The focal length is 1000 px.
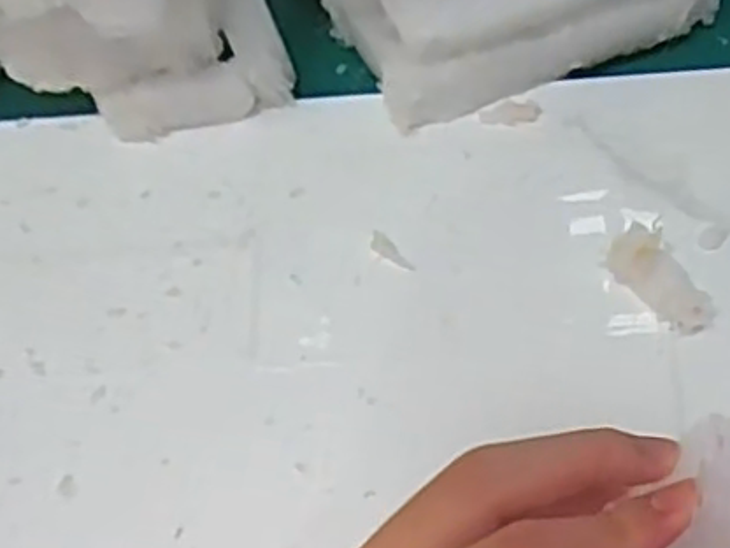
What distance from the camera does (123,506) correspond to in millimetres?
415

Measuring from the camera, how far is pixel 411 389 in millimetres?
409

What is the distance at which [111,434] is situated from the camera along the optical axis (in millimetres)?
429

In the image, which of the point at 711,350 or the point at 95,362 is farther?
the point at 95,362

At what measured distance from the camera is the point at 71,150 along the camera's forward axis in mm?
499

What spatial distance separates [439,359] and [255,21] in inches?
6.83

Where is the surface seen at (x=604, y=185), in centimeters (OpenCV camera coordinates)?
(10.4, -4.0, 43.6)

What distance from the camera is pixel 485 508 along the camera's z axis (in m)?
0.232

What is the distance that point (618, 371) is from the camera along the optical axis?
1.282 feet

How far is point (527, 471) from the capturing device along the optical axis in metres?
0.234

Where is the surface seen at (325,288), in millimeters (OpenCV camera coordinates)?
(-13, 7, 441)

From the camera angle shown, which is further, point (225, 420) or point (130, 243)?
point (130, 243)

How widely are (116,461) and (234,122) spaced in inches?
6.13

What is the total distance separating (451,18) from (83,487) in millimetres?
234

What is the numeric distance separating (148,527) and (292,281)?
0.110 meters

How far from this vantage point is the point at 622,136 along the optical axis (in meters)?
0.445

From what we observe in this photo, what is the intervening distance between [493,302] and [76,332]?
16.7cm

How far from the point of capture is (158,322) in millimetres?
450

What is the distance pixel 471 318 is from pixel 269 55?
152 millimetres

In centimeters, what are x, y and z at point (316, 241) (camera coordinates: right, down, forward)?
(-1.7, -1.3, 45.2)
